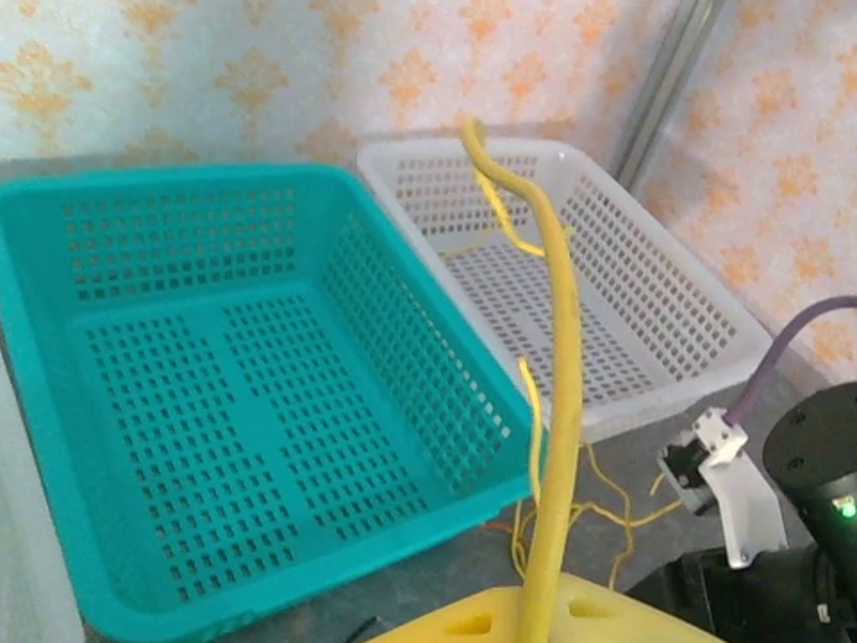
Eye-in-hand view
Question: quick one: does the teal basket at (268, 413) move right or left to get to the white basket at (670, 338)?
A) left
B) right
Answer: B

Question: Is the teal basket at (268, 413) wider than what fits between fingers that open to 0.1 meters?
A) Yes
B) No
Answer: A

